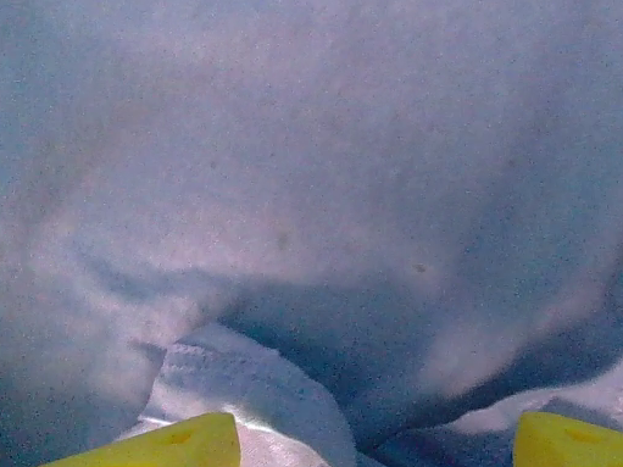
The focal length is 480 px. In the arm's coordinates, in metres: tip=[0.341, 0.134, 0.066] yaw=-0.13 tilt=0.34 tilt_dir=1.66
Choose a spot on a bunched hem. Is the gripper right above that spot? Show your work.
Bunched hem: at (343, 448)
Going straight down, the gripper lands at: (388, 348)
Error right in the image ≈ -0.011 m
Error up in the image ≈ -0.019 m
Image right, in the arm's axes = (cos(yaw), sin(yaw)) = (cos(-0.13), sin(-0.13)) = (0.992, -0.130)
Image up, in the arm's axes = (-sin(yaw), cos(yaw)) = (0.130, 0.992)
Move = error right * image right + error up * image up = -0.011 * (0.992, -0.130) + (-0.019) * (0.130, 0.992) = (-0.013, -0.017) m
New position = tip + move = (0.341, 0.134) + (-0.013, -0.017) = (0.328, 0.117) m
Length of the move = sqrt((-0.013)^2 + (-0.017)^2) = 0.021 m
Lined up (within 0.02 m)? 0.021 >= 0.02, so no
